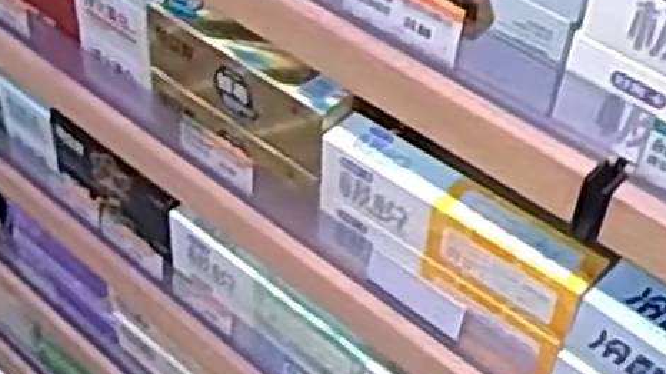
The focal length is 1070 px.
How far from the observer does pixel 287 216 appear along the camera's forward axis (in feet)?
2.658

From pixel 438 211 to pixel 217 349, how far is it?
1.427 ft

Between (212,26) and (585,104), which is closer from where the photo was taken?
(585,104)

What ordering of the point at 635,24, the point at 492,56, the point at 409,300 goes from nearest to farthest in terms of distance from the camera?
the point at 635,24 → the point at 492,56 → the point at 409,300

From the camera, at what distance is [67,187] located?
3.616 feet

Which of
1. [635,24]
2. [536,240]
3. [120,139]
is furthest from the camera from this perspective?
[120,139]

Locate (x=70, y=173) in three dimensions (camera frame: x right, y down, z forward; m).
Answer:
(-0.269, -0.014, 1.089)

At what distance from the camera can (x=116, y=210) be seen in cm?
105.1

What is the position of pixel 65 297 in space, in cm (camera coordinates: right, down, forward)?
(-34.3, 14.2, 136.0)

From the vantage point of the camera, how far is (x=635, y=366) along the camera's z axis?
2.083ft

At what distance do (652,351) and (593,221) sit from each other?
11.8cm

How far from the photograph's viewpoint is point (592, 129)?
548mm

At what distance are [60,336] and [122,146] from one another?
0.582 metres

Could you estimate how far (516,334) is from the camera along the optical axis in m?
0.709

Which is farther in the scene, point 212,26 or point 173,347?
point 173,347

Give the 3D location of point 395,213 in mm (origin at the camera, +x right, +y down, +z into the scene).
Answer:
(42, 18, 722)

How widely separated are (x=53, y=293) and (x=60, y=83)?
462 mm

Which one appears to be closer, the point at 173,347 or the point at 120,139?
the point at 120,139

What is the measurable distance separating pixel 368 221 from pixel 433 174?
0.067 m

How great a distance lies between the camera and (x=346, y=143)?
0.725m

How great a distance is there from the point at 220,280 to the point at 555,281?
399mm

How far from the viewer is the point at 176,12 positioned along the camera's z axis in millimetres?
797

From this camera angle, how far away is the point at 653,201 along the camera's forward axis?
537 millimetres
